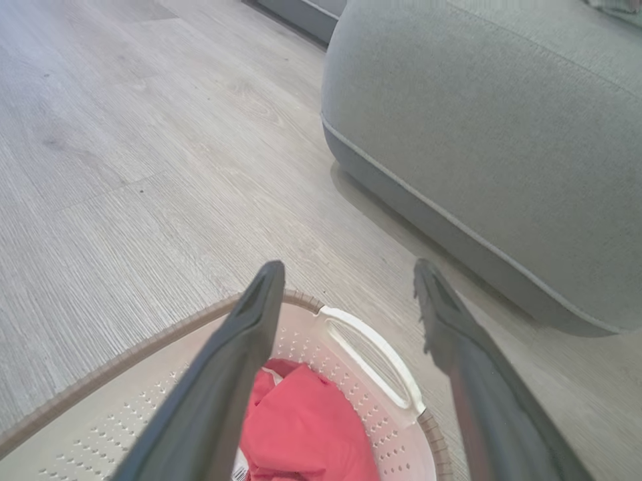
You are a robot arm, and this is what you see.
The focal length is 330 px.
- Which is farther away in this picture, the point at (247, 206) or the point at (270, 398)? Tell me briefly.
- the point at (247, 206)
- Can you estimate how far the point at (270, 398) is from the point at (530, 320)? Tell me briefly.
- Just about 43.9 centimeters.
- How far into the scene is the point at (210, 109), counting from the camera? Tell me briefly.
- Around 71.9 centimeters.
- depth from camera for the point at (530, 320)
Answer in a sentence.
- The camera is 50.5 centimeters from the point at (530, 320).
